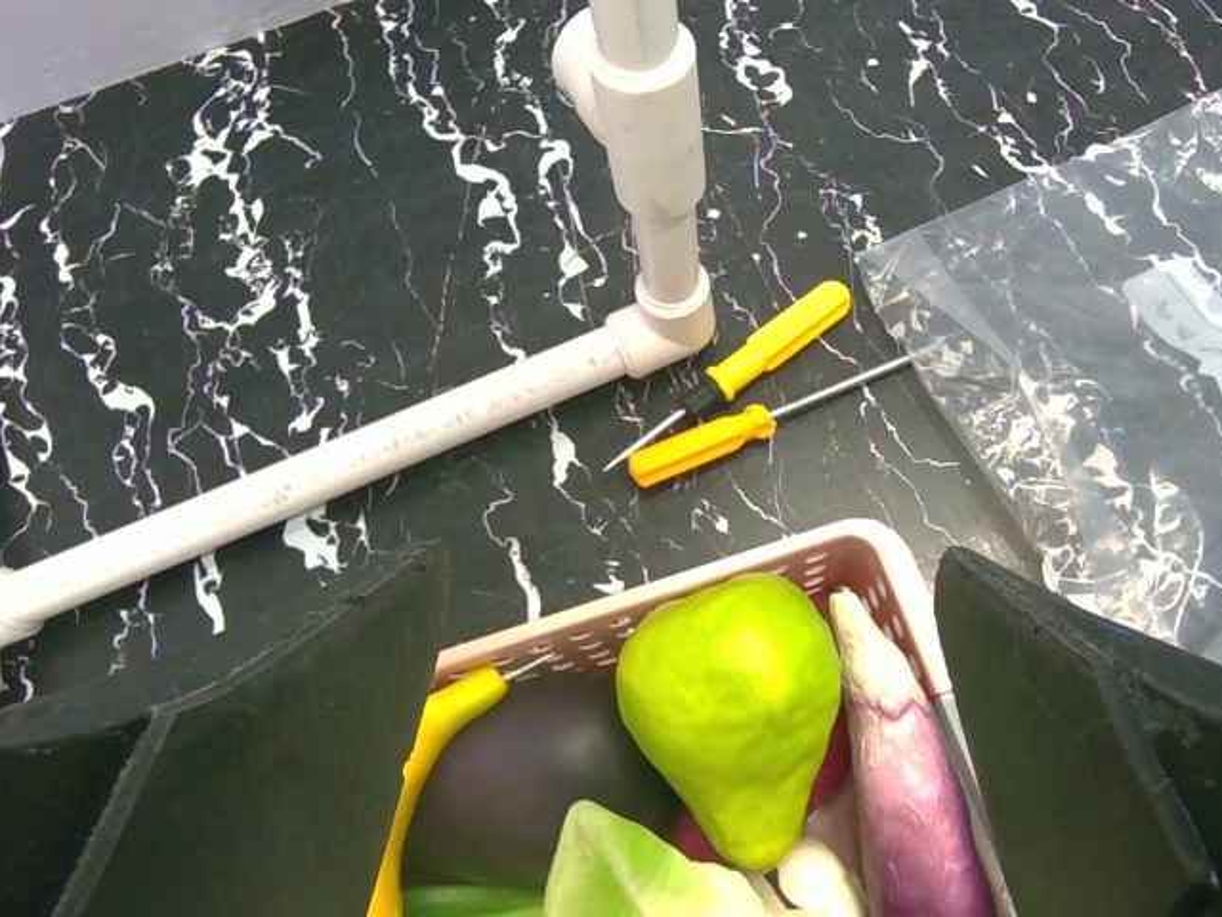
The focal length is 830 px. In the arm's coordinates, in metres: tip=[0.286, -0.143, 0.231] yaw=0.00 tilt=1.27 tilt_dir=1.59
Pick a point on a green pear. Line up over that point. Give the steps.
Green pear: at (730, 658)
Going straight down, the gripper lands at: (717, 660)
Offset right in the image ≈ 0.004 m
Offset up in the image ≈ 0.001 m
Image right, in the arm's axes = (cos(yaw), sin(yaw)) = (cos(0.00), sin(0.00)) = (1.000, 0.000)
Image up, in the arm's axes = (-sin(yaw), cos(yaw)) = (0.000, 1.000)
Move = offset right × image right + offset up × image up = 0.004 × (1.000, 0.000) + 0.001 × (0.000, 1.000) = (0.004, 0.001) m
Goal = tip + move = (0.286, -0.143) + (0.004, 0.001) = (0.290, -0.142) m
Length of the move = √(0.004² + 0.001²) = 0.004 m
Lined up before moving (within 0.02 m)? 0.004 < 0.02, so yes
